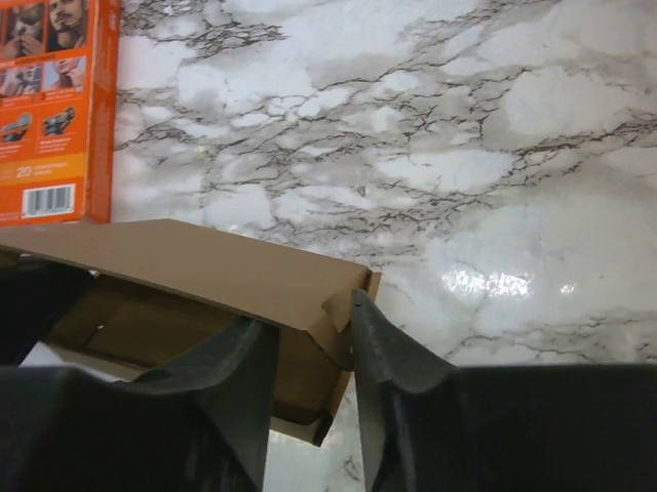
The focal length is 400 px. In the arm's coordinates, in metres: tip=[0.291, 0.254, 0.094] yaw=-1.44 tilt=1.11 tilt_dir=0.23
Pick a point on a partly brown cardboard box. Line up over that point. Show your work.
Partly brown cardboard box: at (177, 281)
Where the gripper would land: (314, 301)
Gap right in the picture ≈ -0.042 m
Gap up in the picture ≈ 0.005 m
Picture right, in the arm's axes = (cos(yaw), sin(yaw)) = (cos(-1.44), sin(-1.44)) = (0.130, -0.991)
Picture up, in the arm's axes = (-sin(yaw), cos(yaw)) = (0.991, 0.130)
Move = gap right * picture right + gap up * picture up = -0.042 * (0.130, -0.991) + 0.005 * (0.991, 0.130) = (-0.001, 0.042) m
Target = tip + move = (0.291, 0.254) + (-0.001, 0.042) = (0.290, 0.296) m
Distance to move = sqrt((-0.001)^2 + 0.042^2) = 0.042 m
Lined up to begin with (within 0.02 m)? 0.042 >= 0.02, so no
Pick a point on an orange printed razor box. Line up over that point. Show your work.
Orange printed razor box: at (58, 43)
Where the gripper would land: (314, 301)
Gap right in the picture ≈ -0.182 m
Gap up in the picture ≈ 0.177 m
Picture right, in the arm's axes = (cos(yaw), sin(yaw)) = (cos(-1.44), sin(-1.44)) = (0.130, -0.991)
Picture up, in the arm's axes = (-sin(yaw), cos(yaw)) = (0.991, 0.130)
Move = gap right * picture right + gap up * picture up = -0.182 * (0.130, -0.991) + 0.177 * (0.991, 0.130) = (0.152, 0.203) m
Target = tip + move = (0.291, 0.254) + (0.152, 0.203) = (0.443, 0.457) m
Distance to move = sqrt(0.152^2 + 0.203^2) = 0.254 m
Lined up to begin with (within 0.02 m)? 0.254 >= 0.02, so no
